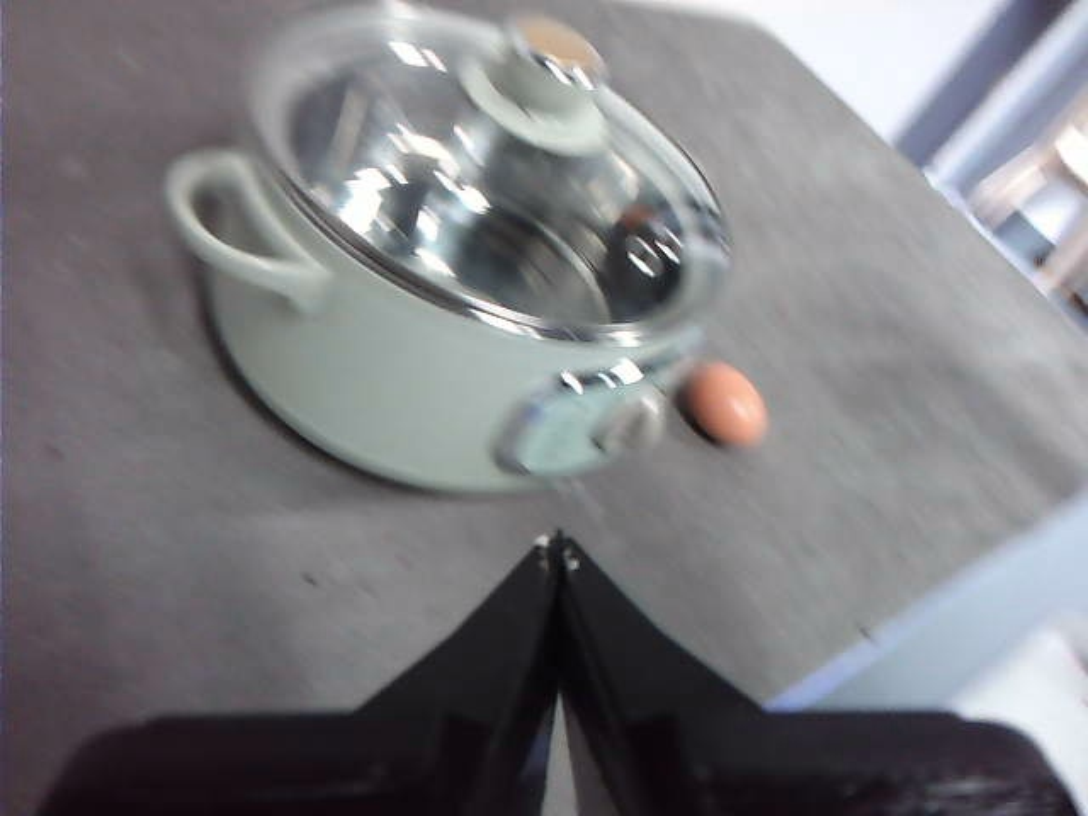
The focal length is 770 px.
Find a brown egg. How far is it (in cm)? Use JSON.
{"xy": [723, 400], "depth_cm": 49.4}
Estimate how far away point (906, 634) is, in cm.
46.8
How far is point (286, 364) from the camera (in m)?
0.337
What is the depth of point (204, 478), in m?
0.355
